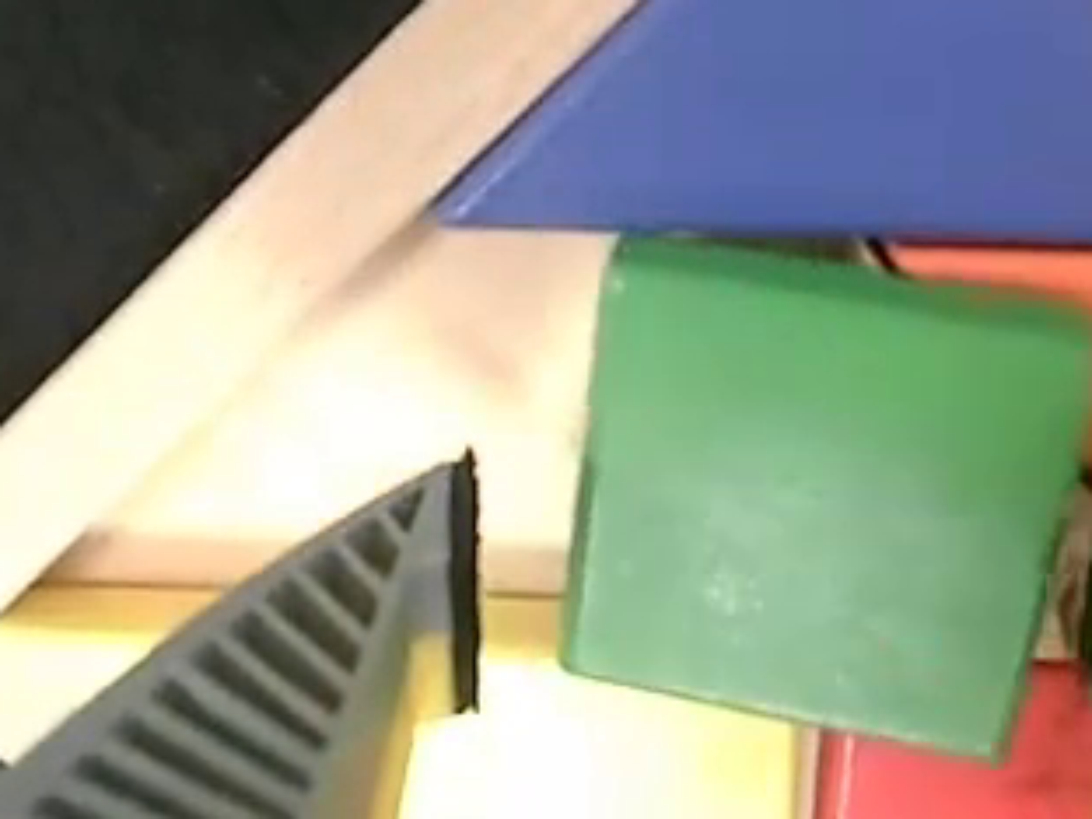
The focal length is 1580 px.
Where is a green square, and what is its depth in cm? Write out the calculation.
Position in the image: (831, 491)
Endpoints: (585, 444), (1055, 538)
Apparent size = sqrt((1055 - 585)**2 + (538 - 444)**2) = 479 px
Physical size ~ 4.1 cm
Depth = focal length * physical size / apparent size = 1580 * 4.1 / 479 = 13.5 cm
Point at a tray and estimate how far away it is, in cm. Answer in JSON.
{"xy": [316, 215], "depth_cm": 14.0}
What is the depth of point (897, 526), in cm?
13.5
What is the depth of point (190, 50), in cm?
13.7
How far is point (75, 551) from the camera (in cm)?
15.7
